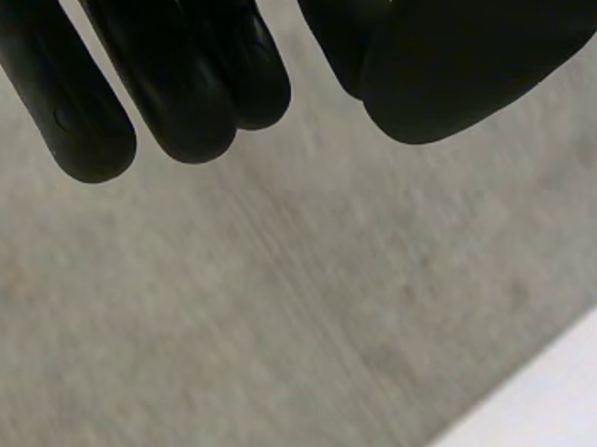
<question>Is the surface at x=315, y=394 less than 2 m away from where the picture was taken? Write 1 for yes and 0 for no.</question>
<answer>1</answer>
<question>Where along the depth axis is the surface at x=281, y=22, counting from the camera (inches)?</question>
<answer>29.8 in</answer>
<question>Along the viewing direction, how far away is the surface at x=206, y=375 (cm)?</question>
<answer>71.2 cm</answer>
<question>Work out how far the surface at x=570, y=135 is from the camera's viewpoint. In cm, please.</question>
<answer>83.4 cm</answer>
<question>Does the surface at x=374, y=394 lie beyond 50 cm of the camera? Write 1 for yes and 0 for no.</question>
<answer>1</answer>
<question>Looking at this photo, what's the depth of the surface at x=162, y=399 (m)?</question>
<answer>0.700 m</answer>
